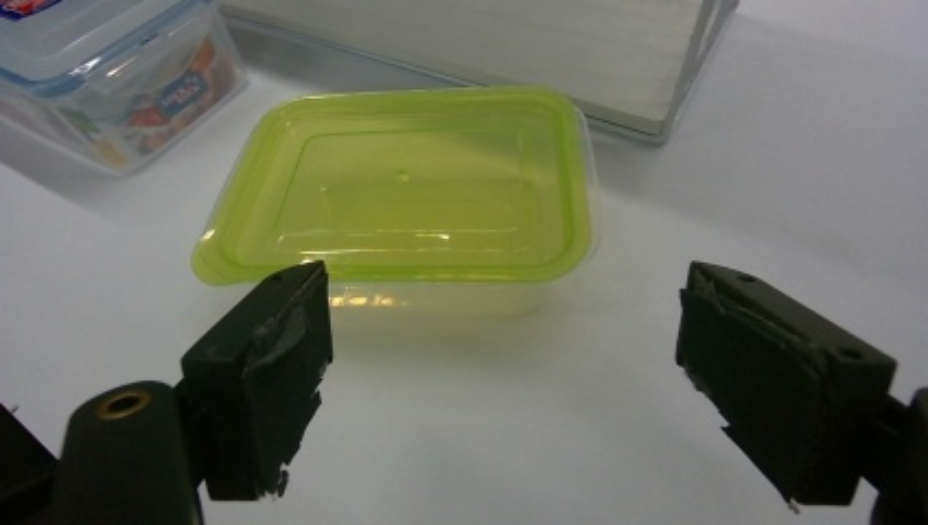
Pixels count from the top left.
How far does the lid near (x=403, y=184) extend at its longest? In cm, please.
Around 15.2 cm, longest side.
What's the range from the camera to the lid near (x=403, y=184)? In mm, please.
It's roughly 204 mm from the lens.
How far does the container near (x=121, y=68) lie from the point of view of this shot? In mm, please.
Maybe 237 mm.
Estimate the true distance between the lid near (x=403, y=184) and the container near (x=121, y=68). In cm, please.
Estimated: 16.3 cm.
